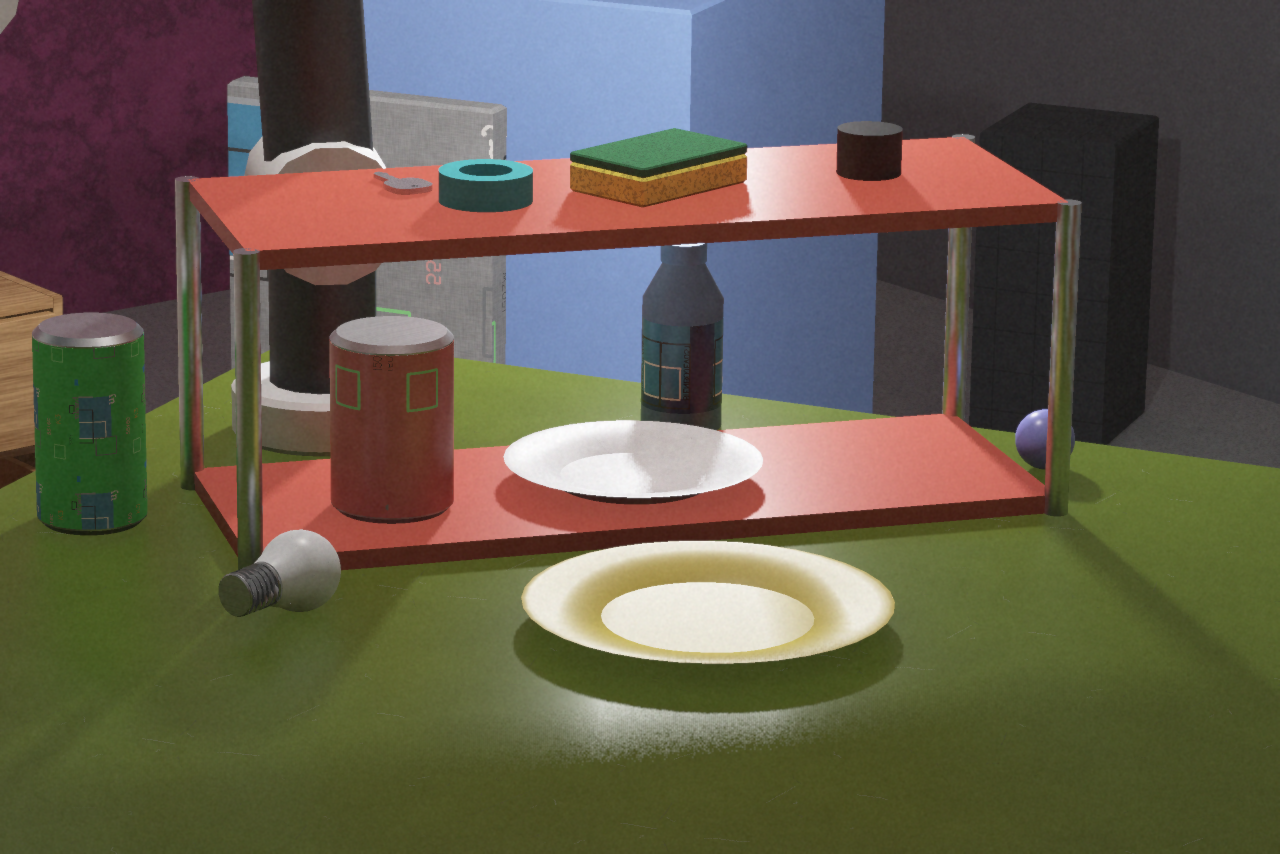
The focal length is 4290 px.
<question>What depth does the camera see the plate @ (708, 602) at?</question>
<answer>2.44 meters</answer>
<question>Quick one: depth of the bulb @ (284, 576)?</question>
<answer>2.40 meters</answer>
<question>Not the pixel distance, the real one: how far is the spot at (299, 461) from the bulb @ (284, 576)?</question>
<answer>0.28 meters</answer>
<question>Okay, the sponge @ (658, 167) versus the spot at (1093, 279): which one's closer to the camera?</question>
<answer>the sponge @ (658, 167)</answer>
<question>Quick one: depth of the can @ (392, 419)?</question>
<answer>2.53 meters</answer>
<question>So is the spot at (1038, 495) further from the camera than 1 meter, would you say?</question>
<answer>yep</answer>
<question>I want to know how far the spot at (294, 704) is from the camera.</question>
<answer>2.29 meters</answer>
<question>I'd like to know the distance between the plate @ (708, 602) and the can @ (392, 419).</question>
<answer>0.23 meters</answer>
